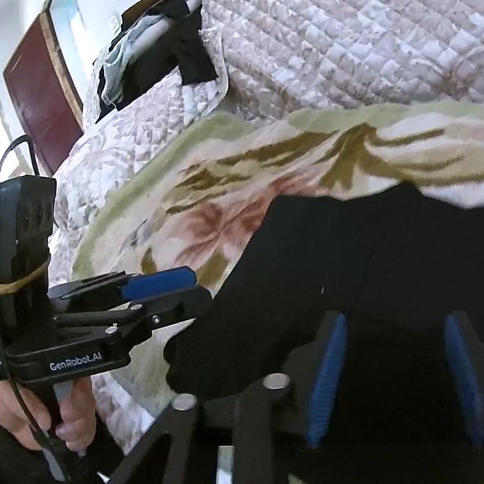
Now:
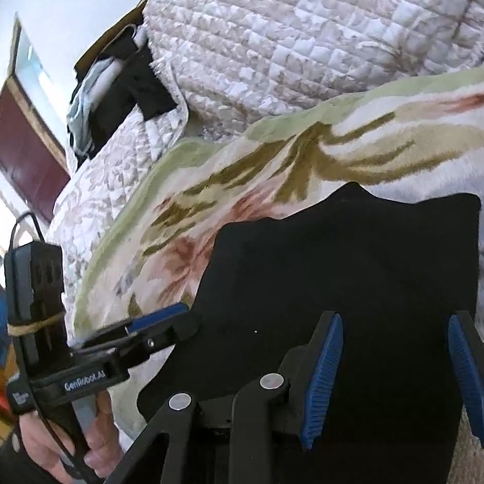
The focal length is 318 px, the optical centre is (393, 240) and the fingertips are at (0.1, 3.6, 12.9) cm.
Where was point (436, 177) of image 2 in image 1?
[483, 190]
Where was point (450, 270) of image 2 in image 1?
out of view
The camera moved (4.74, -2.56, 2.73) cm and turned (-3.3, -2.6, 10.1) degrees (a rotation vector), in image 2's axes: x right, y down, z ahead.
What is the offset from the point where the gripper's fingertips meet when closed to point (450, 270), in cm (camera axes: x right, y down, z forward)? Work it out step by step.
Same point in image 1: out of view, so can't triangulate
Depth ≈ 15.4 cm
Right of the camera = (x - centre x) * depth / focal length = (450 - 393) * 15.4 / 318 = 2.8 cm
Down from the camera = (y - centre y) * depth / focal length = (270 - 240) * 15.4 / 318 = 1.5 cm
From the fingertips = (right, down, depth) - fingertips = (2.8, 1.5, 15.4) - (0.1, 3.6, 12.9) = (2.7, -2.1, 2.5) cm
Would the fingertips close on that exact spot? no
